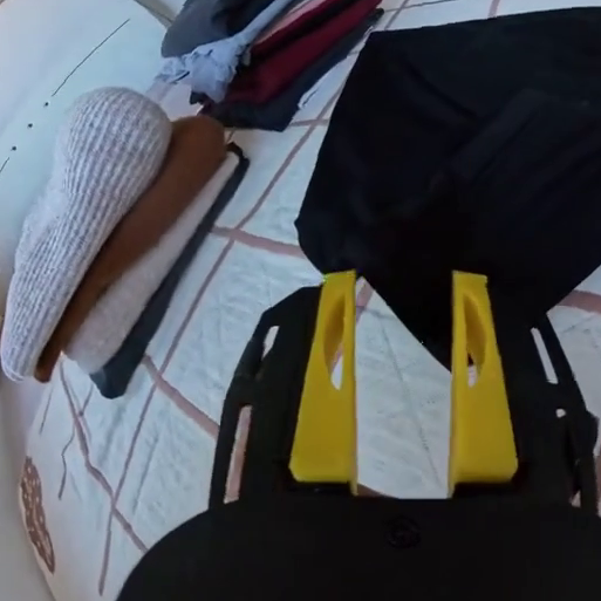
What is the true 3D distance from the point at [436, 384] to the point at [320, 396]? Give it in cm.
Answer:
Approximately 14.3 cm
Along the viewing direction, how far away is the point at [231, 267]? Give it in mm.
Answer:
Approximately 366 mm
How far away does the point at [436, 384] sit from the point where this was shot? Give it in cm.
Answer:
Approximately 19.4 cm
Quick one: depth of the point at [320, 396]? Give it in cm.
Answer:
Approximately 8.0 cm
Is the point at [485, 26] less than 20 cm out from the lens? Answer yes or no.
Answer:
No
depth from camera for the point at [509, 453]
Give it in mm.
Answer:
Approximately 56 mm
